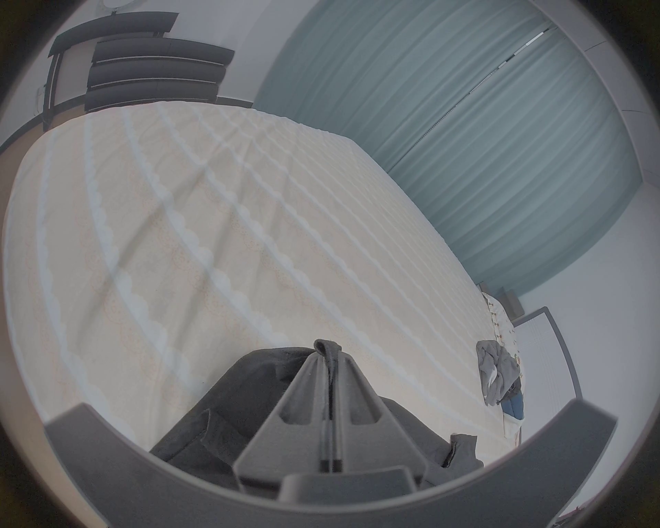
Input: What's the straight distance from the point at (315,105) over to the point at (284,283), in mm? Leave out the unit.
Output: 1888
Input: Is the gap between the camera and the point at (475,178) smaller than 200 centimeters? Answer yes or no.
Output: Yes.
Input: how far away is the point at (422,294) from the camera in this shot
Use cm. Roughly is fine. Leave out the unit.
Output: 40
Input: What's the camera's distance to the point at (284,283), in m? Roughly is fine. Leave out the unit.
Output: 0.20
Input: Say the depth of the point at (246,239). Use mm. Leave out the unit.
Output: 198
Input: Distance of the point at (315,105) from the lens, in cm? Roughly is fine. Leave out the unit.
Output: 132
